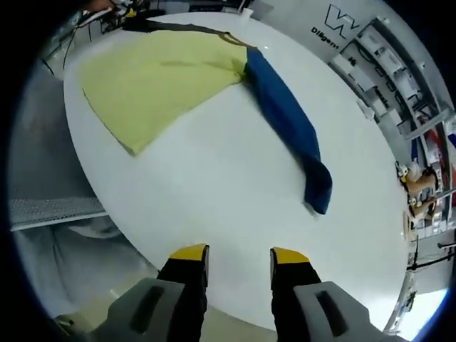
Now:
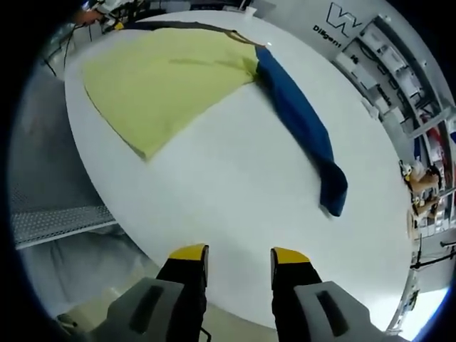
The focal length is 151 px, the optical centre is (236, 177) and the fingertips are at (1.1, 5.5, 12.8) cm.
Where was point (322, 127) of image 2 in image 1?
[309, 126]
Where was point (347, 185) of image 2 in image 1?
[331, 183]
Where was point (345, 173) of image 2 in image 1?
[329, 170]
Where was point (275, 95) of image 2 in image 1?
[261, 96]
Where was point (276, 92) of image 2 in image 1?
[262, 93]
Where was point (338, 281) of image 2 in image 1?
[337, 281]
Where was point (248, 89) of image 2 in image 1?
[235, 89]
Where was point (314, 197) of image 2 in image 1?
[299, 195]
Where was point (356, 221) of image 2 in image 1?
[346, 220]
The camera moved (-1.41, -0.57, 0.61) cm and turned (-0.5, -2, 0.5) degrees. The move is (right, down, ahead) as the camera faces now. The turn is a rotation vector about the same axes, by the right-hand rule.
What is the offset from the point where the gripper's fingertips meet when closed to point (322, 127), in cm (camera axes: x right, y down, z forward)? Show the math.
Match in image 1: (309, 126)
Lens distortion: too large to triangulate
Depth by eye ≈ 23.4 cm
Right of the camera ≈ 15.7 cm
Down from the camera ≈ -9.2 cm
From the fingertips = (right, down, depth) - fingertips = (15.7, -9.2, 23.4) - (1.1, 5.5, 12.8) = (14.6, -14.7, 10.6) cm
If I closed now, would that point be between the fingertips? no
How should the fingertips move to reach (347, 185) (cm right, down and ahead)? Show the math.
Match in image 1: (331, 183)
Lens distortion: too large to triangulate
Depth by eye ≈ 16.2 cm
Right of the camera ≈ 14.7 cm
Down from the camera ≈ 1.1 cm
From the fingertips = (right, down, depth) - fingertips = (14.7, 1.1, 16.2) - (1.1, 5.5, 12.8) = (13.6, -4.4, 3.4) cm
If I closed now, would that point be between the fingertips? no
